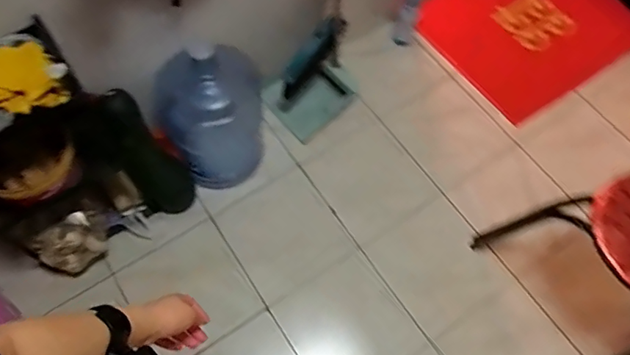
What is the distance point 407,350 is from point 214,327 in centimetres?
48.7

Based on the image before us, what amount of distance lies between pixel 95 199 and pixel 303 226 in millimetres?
555

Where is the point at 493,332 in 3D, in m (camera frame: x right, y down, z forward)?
(0.449, 0.390, 1.330)

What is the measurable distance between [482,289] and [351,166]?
1.583ft

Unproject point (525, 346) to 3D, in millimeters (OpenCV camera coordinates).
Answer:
(518, 417, 1311)

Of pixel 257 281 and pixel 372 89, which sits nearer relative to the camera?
pixel 257 281

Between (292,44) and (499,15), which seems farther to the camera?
(499,15)

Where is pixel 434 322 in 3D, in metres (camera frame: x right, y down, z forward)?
(0.304, 0.370, 1.342)

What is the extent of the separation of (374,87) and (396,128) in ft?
0.499

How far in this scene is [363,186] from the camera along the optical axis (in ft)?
4.906

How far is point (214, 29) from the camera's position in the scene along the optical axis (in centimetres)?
120.5

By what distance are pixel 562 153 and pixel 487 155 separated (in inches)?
9.63

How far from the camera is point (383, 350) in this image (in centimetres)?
131.5

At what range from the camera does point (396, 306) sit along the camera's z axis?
1.365m

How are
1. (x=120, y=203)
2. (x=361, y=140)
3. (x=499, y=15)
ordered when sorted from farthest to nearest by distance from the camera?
(x=499, y=15) > (x=361, y=140) > (x=120, y=203)

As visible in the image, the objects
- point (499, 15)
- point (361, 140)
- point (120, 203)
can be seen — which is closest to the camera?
point (120, 203)

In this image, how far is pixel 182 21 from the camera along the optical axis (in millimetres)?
1142

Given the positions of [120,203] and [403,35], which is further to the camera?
[403,35]

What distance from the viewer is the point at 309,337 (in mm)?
1323

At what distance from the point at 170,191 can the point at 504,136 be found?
0.955m

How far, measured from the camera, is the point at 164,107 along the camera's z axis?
4.161 ft

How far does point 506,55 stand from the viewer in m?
1.694

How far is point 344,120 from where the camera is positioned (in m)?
1.532
